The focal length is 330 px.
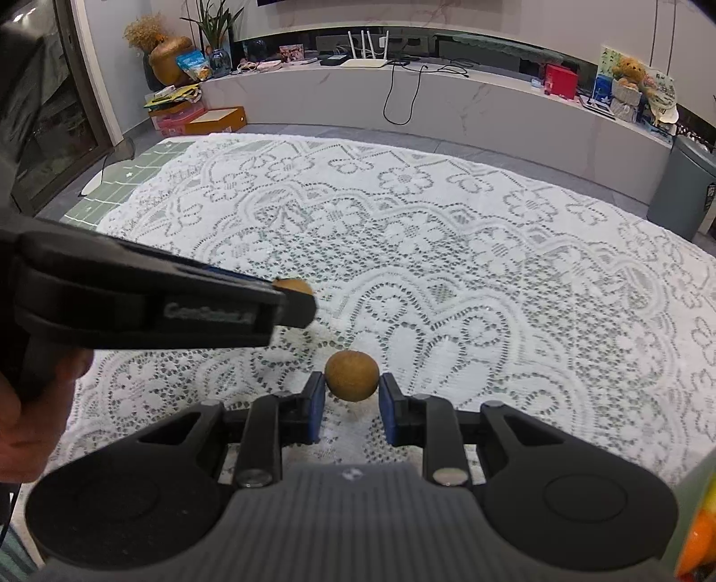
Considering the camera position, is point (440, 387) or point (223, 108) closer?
point (440, 387)

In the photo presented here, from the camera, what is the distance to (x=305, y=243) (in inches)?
11.17

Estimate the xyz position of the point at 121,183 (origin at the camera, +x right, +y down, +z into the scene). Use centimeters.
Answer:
(-38.3, -19.5, 43.4)

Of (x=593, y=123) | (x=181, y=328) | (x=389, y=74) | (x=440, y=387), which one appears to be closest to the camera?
(x=181, y=328)

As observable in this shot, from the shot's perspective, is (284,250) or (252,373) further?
(284,250)

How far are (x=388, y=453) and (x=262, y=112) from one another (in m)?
1.821

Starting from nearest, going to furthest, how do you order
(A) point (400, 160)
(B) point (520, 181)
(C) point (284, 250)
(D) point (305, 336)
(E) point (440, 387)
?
(E) point (440, 387) < (D) point (305, 336) < (C) point (284, 250) < (B) point (520, 181) < (A) point (400, 160)

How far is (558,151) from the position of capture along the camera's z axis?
1083 mm

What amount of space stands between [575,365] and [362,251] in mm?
186

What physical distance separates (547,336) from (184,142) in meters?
0.620

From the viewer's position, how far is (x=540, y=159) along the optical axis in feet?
3.776

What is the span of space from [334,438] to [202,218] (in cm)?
26.8

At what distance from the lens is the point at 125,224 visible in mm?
340

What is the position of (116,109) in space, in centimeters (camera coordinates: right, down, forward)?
(-176.3, -142.9, 171.9)

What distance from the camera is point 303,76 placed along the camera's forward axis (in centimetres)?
129.5

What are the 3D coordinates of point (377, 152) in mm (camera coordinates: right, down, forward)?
(30, -184, 387)

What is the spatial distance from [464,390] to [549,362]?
65 mm

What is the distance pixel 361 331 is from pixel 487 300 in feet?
0.311

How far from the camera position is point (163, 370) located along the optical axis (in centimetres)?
20.9

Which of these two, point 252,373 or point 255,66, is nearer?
point 252,373

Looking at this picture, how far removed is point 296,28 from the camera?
52.11 inches

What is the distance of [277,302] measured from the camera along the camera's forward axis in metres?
0.107

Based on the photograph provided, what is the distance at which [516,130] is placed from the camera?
1.111m
